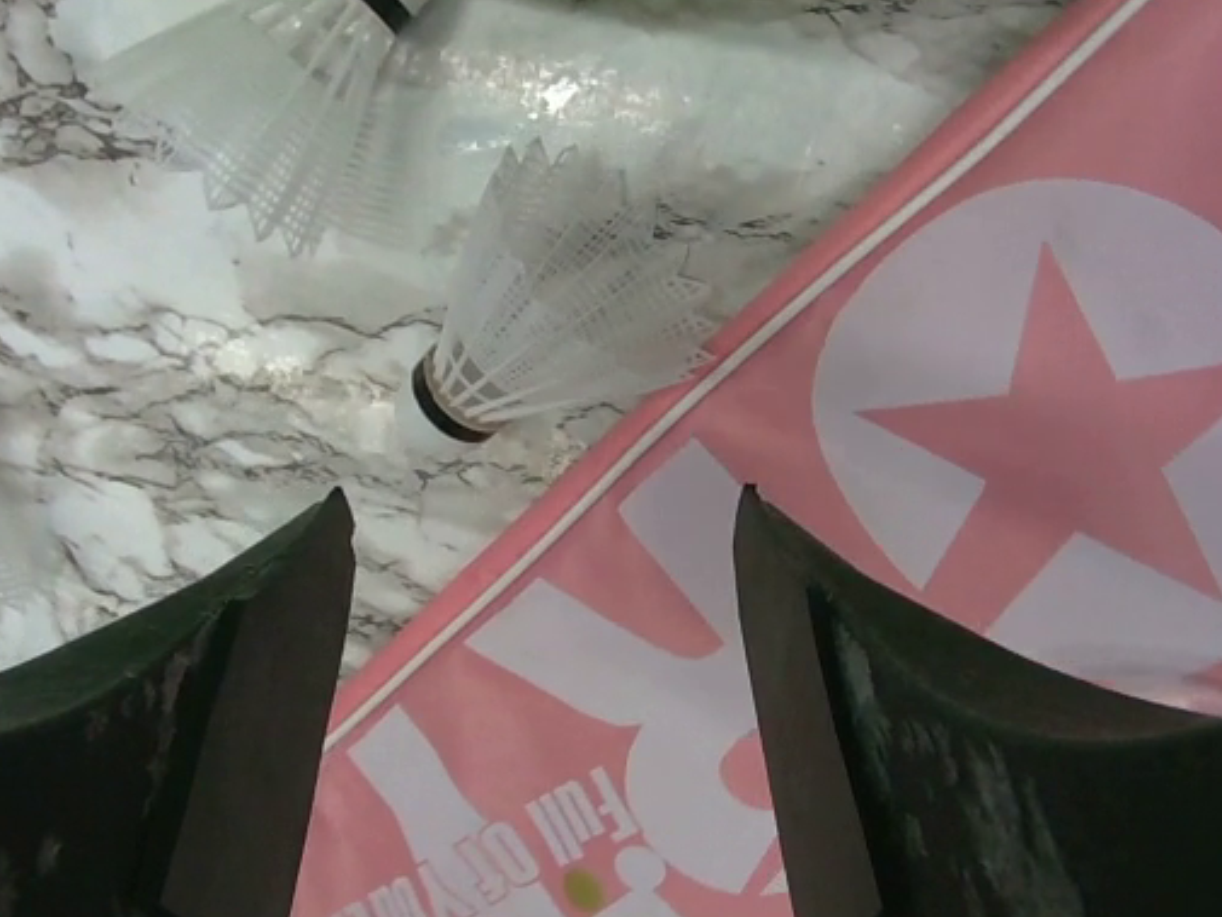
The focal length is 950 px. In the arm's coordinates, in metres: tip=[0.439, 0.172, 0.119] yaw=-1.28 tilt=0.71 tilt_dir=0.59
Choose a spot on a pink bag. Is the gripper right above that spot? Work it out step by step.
Pink bag: at (1044, 388)
Where the gripper would land: (639, 407)
Offset right in the picture ≈ 0.085 m
Offset up in the picture ≈ 0.012 m
Picture right, in the arm's axes = (cos(yaw), sin(yaw)) = (cos(-1.28), sin(-1.28)) = (0.287, -0.958)
Picture up, in the arm's axes = (-sin(yaw), cos(yaw)) = (0.958, 0.287)
Move = offset right × picture right + offset up × picture up = 0.085 × (0.287, -0.958) + 0.012 × (0.958, 0.287) = (0.036, -0.078) m
Goal = tip + move = (0.439, 0.172) + (0.036, -0.078) = (0.475, 0.094) m
Length of the move = √(0.036² + (-0.078)²) = 0.086 m
Lined up (within 0.02 m)? 0.086 ≥ 0.02, so no
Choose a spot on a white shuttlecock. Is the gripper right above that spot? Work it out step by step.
White shuttlecock: at (252, 93)
Where the gripper would land: (639, 407)
Offset right in the picture ≈ -0.087 m
Offset up in the picture ≈ 0.074 m
Picture right, in the arm's axes = (cos(yaw), sin(yaw)) = (cos(-1.28), sin(-1.28)) = (0.287, -0.958)
Picture up, in the arm's axes = (-sin(yaw), cos(yaw)) = (0.958, 0.287)
Move = offset right × picture right + offset up × picture up = -0.087 × (0.287, -0.958) + 0.074 × (0.958, 0.287) = (0.046, 0.105) m
Goal = tip + move = (0.439, 0.172) + (0.046, 0.105) = (0.485, 0.277) m
Length of the move = √(0.046² + 0.105²) = 0.115 m
Lined up (within 0.02 m)? 0.115 ≥ 0.02, so no
